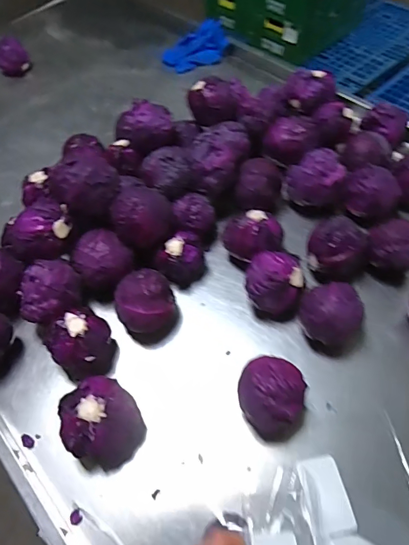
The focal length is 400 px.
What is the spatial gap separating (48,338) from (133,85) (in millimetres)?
868

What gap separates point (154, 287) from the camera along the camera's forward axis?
71.1 centimetres

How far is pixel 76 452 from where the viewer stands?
0.588 m

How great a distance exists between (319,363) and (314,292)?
5.06 inches

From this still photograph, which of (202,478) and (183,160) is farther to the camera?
(183,160)

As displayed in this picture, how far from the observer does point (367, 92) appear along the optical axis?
2307mm

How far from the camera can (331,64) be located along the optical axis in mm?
2463

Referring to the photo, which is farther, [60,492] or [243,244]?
[243,244]

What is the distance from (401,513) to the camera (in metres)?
0.576

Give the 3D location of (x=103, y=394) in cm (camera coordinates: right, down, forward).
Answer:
(-15.1, 18.3, 60.4)

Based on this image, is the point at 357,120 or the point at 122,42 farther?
the point at 122,42

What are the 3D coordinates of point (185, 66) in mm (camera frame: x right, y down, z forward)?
(-59, -630, 1230)

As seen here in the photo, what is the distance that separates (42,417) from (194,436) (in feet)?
0.870

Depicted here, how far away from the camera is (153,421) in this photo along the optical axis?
68.7 centimetres

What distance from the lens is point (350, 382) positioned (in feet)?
2.257

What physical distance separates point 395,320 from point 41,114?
1088 millimetres

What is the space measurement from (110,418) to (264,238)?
420mm

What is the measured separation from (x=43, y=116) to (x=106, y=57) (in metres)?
0.340

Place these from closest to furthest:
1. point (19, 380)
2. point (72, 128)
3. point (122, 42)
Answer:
point (19, 380)
point (72, 128)
point (122, 42)

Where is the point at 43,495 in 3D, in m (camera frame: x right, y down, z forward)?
(-0.249, 0.343, 0.621)

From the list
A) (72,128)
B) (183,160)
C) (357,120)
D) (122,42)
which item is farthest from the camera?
(122,42)

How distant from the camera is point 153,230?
0.767 meters

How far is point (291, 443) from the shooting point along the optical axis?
638 millimetres
